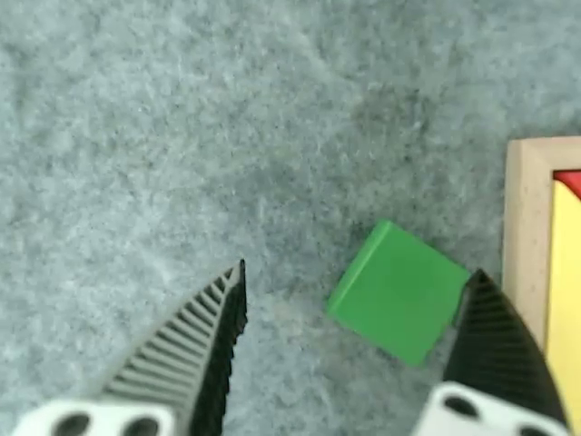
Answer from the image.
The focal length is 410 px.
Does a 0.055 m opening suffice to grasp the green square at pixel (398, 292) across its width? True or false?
true

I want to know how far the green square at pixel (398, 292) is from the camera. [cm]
12.1 cm

